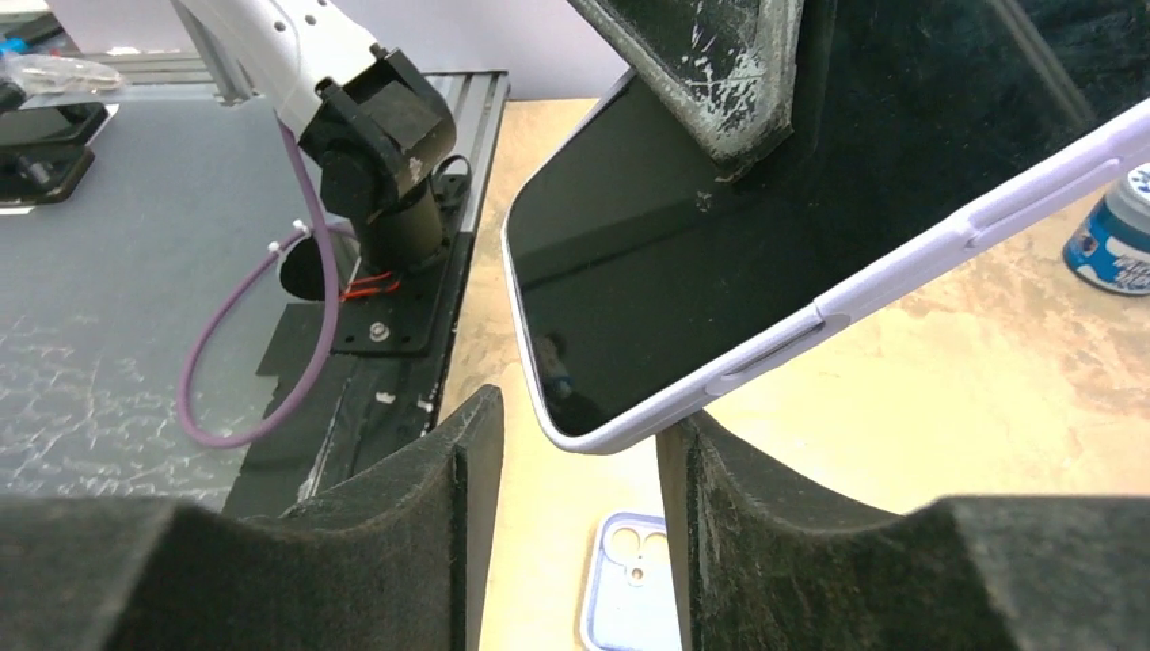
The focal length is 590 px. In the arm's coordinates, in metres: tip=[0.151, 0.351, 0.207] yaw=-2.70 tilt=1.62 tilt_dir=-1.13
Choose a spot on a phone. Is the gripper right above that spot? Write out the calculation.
Phone: pixel (688, 277)
Spot straight below the gripper: (579, 395)
Offset right in the image ~ 0.022 m
Offset up in the image ~ -0.009 m, after correcting for the viewing angle (in raw pixels, the point is above the landing spot)
Image right, in the arm's axes = (cos(yaw), sin(yaw)) = (cos(-2.70), sin(-2.70)) = (-0.904, -0.427)
Image up, in the arm's axes = (-sin(yaw), cos(yaw)) = (0.427, -0.904)
Move = offset right * image right + offset up * image up = 0.022 * (-0.904, -0.427) + (-0.009) * (0.427, -0.904) = (-0.024, -0.001) m
Target = tip + move = (0.151, 0.351) + (-0.024, -0.001) = (0.127, 0.350) m
Distance to move = sqrt((-0.024)**2 + (-0.001)**2) = 0.024 m
Lined up (within 0.02 m)? 0.024 >= 0.02, so no
